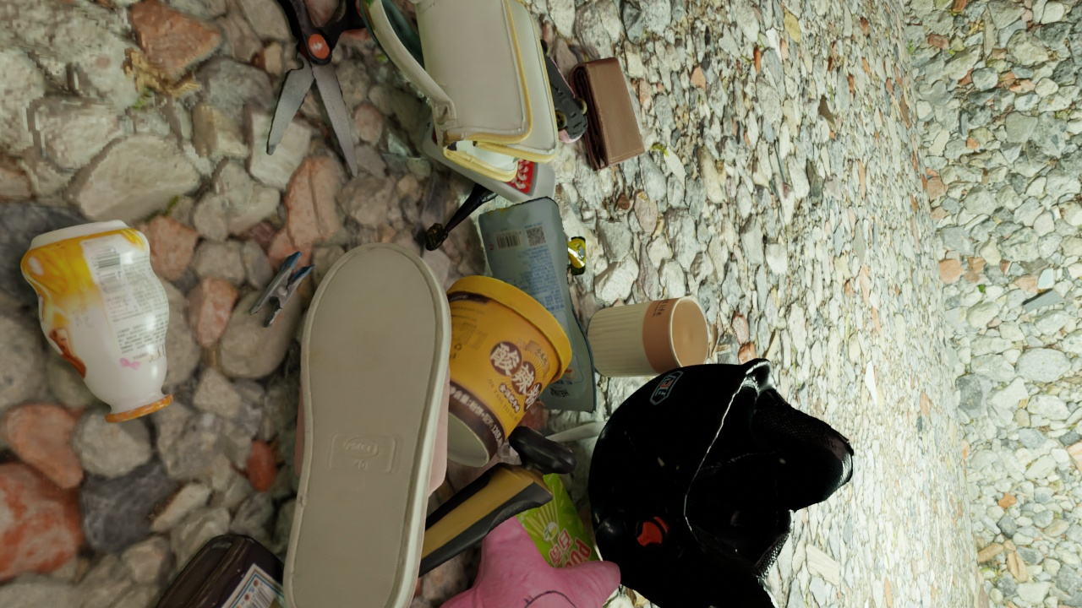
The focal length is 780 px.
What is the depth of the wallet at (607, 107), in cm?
90.0
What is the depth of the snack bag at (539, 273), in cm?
69.2
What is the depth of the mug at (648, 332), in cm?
84.9
